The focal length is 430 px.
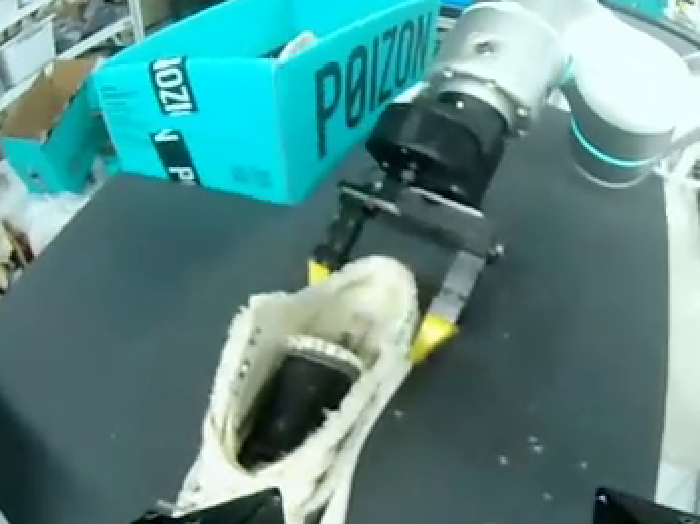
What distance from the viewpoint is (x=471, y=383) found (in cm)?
29.1

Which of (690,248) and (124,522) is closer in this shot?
(124,522)

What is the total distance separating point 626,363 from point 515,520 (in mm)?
173

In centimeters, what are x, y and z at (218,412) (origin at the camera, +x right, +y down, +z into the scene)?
(-7.0, 7.3, 20.4)

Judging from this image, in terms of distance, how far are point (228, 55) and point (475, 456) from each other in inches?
26.07

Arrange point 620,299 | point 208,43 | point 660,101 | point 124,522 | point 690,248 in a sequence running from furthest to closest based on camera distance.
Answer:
point 690,248 → point 208,43 → point 620,299 → point 660,101 → point 124,522

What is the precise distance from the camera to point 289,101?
14.07 inches

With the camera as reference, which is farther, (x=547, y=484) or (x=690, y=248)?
(x=690, y=248)

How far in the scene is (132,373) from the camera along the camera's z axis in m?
0.30

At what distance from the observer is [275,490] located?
0.09 m

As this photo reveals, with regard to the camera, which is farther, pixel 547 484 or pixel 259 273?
pixel 259 273

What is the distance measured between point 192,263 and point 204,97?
0.15 meters

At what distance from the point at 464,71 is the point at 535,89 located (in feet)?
0.18

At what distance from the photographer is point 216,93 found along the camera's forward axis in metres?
0.35

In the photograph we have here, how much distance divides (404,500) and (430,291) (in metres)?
0.17

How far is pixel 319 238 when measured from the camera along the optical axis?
0.40 metres

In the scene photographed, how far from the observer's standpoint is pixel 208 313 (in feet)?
1.12

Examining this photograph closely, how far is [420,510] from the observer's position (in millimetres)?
230

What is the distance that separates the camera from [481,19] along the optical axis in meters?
0.28

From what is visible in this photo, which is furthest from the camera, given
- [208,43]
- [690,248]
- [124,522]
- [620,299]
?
[690,248]

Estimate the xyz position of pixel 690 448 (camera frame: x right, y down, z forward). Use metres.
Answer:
(0.997, 0.517, 0.871)

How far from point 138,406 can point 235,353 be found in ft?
0.44

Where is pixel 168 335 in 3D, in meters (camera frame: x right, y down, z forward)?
(-0.152, 0.053, 0.328)
